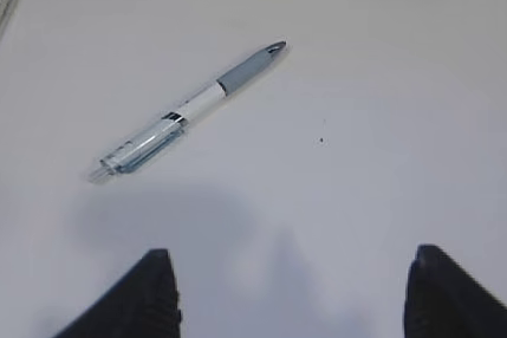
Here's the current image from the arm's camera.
From fingertips to the blue pen at pixel column 189, row 111, what's the distance? (Unit: centimetres) Number only. 23.7
